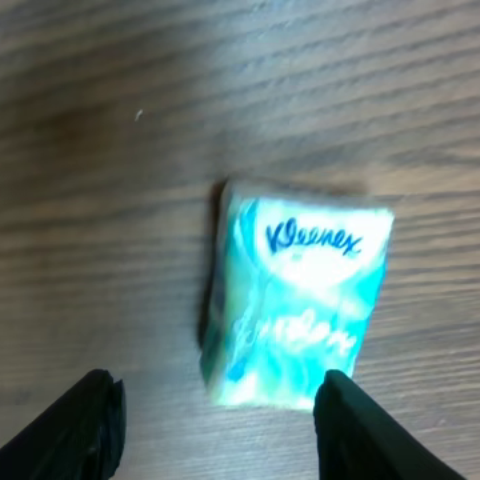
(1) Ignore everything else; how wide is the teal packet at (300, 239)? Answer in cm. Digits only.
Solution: 5.0
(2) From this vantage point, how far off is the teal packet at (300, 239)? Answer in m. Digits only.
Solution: 0.125
